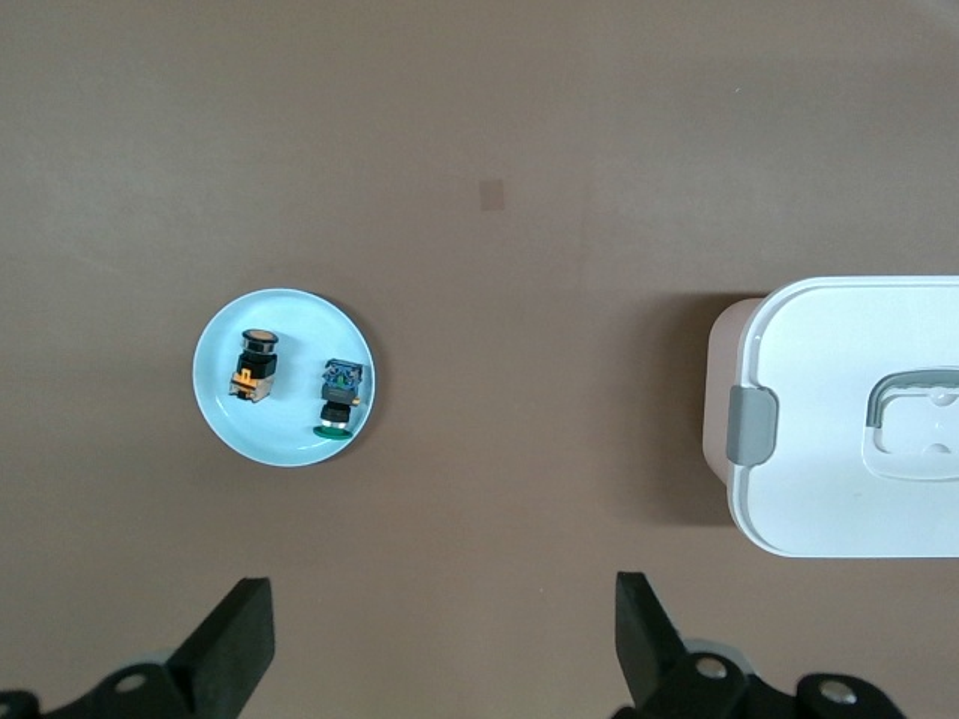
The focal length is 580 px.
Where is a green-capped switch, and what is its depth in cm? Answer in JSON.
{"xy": [342, 399], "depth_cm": 58.3}
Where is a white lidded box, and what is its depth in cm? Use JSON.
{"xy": [854, 427], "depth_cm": 47.2}
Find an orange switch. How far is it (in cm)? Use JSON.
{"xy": [256, 364], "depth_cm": 56.8}
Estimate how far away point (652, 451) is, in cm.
63.0
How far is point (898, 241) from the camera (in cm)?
59.8
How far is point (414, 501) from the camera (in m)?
0.633
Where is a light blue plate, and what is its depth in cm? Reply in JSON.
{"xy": [286, 441], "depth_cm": 61.6}
